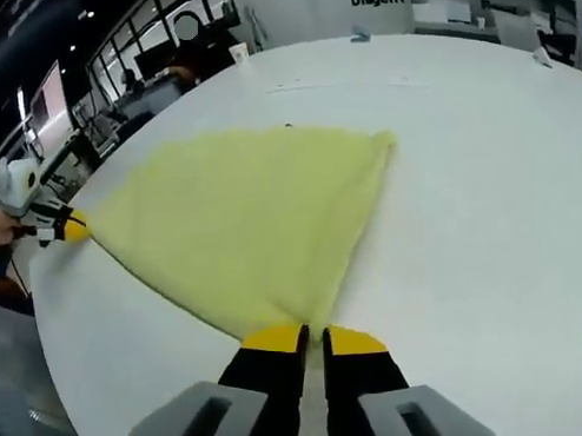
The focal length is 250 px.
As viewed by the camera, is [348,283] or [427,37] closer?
[348,283]

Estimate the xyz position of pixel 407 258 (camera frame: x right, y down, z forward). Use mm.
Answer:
(72, 26, 141)

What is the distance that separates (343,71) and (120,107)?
313.9 centimetres

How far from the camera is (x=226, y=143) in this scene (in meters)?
0.308

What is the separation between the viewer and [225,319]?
0.145 m

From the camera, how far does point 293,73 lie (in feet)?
1.593

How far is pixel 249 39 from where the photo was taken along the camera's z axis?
1.926 meters

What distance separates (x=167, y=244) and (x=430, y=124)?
0.959 feet

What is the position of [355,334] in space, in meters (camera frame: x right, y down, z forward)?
(0.027, 0.050, 0.096)

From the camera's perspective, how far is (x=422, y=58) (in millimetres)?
399

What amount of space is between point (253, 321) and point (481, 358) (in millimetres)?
130

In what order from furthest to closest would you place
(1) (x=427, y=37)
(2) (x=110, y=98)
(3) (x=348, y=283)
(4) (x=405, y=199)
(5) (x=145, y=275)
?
(2) (x=110, y=98)
(1) (x=427, y=37)
(5) (x=145, y=275)
(4) (x=405, y=199)
(3) (x=348, y=283)

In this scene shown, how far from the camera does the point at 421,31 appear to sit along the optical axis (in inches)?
50.67

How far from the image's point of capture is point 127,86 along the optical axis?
2.531 meters

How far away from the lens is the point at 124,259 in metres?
0.215

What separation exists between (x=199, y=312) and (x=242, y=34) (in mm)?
2518

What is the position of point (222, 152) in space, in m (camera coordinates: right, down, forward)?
(-0.086, -0.080, 0.292)

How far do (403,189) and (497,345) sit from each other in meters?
0.133

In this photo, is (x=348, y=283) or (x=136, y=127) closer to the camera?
(x=348, y=283)

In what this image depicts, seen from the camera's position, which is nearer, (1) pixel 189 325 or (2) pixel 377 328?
(2) pixel 377 328

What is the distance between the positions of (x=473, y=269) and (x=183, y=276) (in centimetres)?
20.1

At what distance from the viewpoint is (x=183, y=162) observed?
312mm

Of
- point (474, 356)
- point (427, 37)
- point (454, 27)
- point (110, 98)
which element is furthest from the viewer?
point (110, 98)
